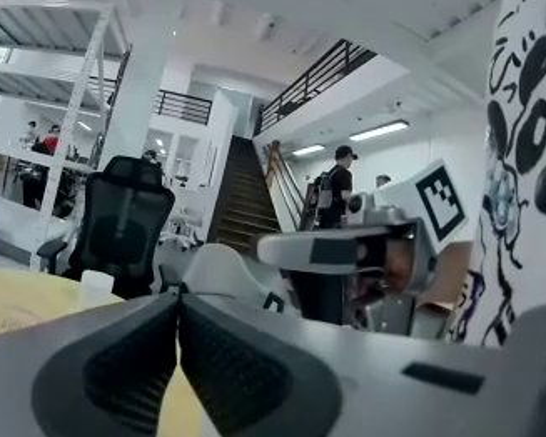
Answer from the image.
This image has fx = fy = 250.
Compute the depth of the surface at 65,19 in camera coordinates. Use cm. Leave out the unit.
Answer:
81.3
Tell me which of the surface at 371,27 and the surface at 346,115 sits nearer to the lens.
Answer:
surface at 371,27
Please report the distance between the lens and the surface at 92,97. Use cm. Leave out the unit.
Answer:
102.7
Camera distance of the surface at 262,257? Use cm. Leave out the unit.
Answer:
20.7
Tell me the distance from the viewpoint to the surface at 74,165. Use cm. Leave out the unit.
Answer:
98.8
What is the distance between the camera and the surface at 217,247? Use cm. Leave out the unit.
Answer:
139.7
